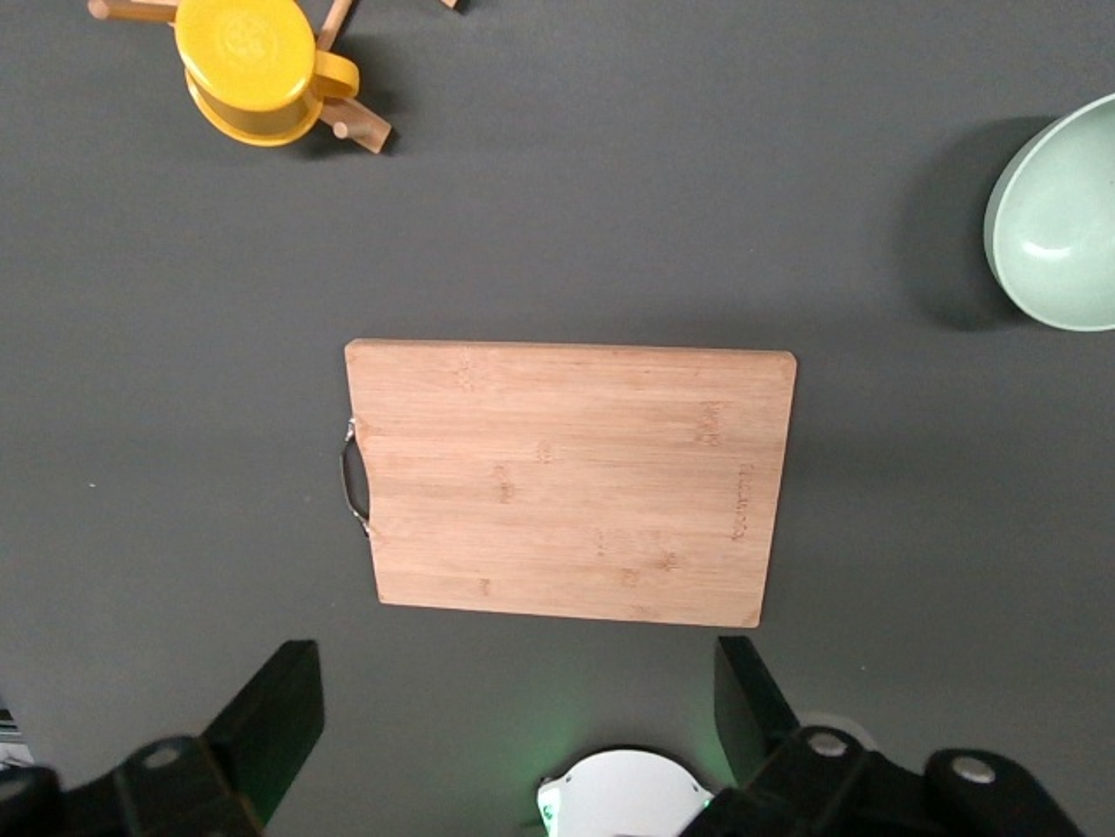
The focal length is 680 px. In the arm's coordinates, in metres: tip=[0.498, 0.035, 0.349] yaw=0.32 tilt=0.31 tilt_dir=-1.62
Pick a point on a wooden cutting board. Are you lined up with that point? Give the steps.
Wooden cutting board: at (551, 480)
Where the gripper would land: (602, 331)
Error right in the image ≈ -0.040 m
Error up in the image ≈ -0.116 m
Image right, in the arm's axes = (cos(yaw), sin(yaw)) = (cos(0.32), sin(0.32)) = (0.949, 0.315)
Image up, in the arm's axes = (-sin(yaw), cos(yaw)) = (-0.315, 0.949)
Move = error right × image right + error up × image up = -0.040 × (0.949, 0.315) + (-0.116) × (-0.315, 0.949) = (-0.001, -0.123) m
New position = tip + move = (0.498, 0.035) + (-0.001, -0.123) = (0.497, -0.088) m
Distance to move = √((-0.001)² + (-0.123)²) = 0.123 m
Lined up (within 0.02 m)? 0.123 ≥ 0.02, so no
